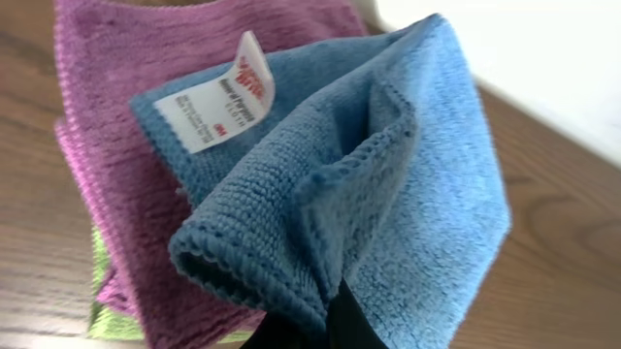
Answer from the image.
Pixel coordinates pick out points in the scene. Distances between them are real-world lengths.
### Checking: how far is pixel (564,298) from pixel (427,39)?
Approximately 15.3 inches.

### Tell me if pixel (564,298) is farther away than pixel (343,30).
yes

### Which is the more distant of pixel (411,160) and pixel (496,192)?
Pixel (496,192), it's more distant.

### Checking: how far is pixel (275,287) from pixel (496,192)?
I'd say 5.1 inches.

### Which is farther away in this picture, pixel (427,39) or pixel (147,139)?
That would be pixel (427,39).

### Let me know the depth of pixel (275,287).
Roughly 2.6 inches from the viewpoint.

